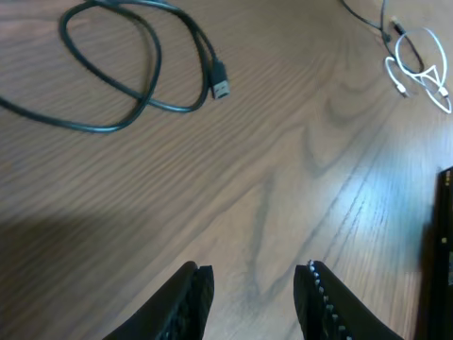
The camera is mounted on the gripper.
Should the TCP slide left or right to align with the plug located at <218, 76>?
left
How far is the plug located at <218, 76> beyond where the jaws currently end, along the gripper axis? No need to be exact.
0.21m
